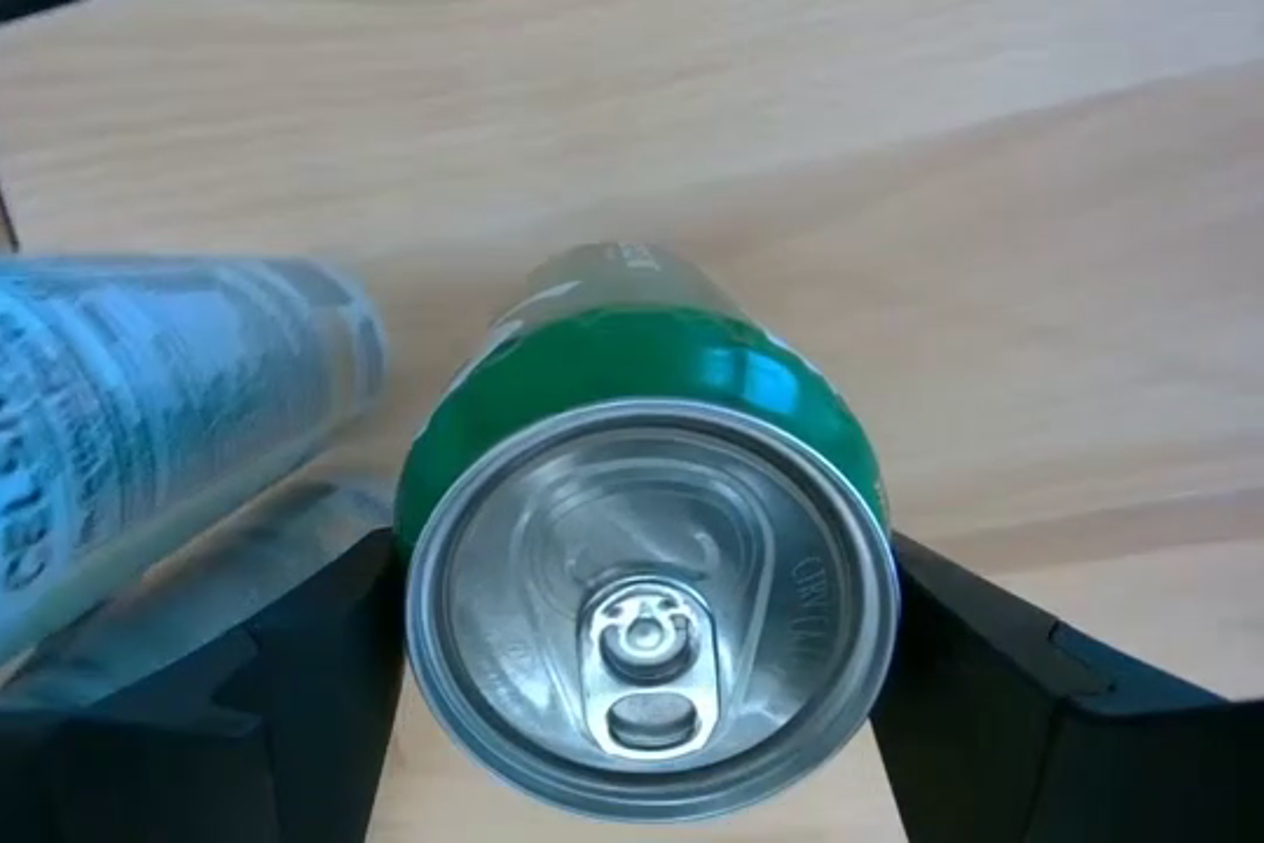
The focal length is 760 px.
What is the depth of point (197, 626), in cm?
14.4
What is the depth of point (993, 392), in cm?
21.0
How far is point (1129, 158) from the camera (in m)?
0.193
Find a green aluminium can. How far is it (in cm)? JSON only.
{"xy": [642, 506], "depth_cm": 8.2}
